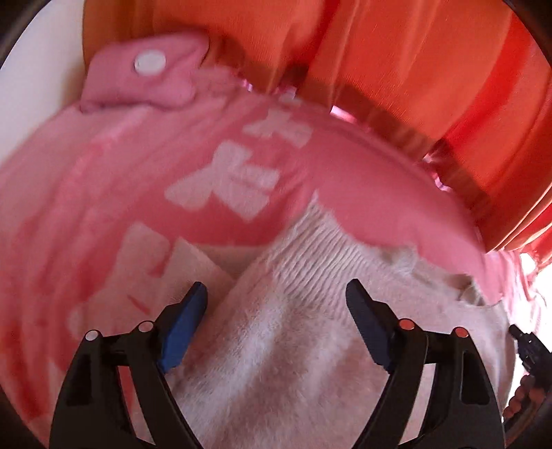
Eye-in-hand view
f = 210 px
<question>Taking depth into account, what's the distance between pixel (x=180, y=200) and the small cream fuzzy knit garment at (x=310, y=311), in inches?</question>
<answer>They're about 5.6 in apart.</answer>
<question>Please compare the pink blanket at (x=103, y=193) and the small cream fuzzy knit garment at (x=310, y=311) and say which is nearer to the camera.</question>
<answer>Closer: the small cream fuzzy knit garment</answer>
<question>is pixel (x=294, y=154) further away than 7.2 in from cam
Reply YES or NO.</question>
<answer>YES</answer>
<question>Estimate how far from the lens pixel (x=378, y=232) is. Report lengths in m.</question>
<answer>Looks like 0.224 m.</answer>
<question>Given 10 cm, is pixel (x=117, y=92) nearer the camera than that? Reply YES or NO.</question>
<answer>NO</answer>
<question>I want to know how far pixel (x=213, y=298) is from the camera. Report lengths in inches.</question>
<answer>That's 4.5 in.</answer>
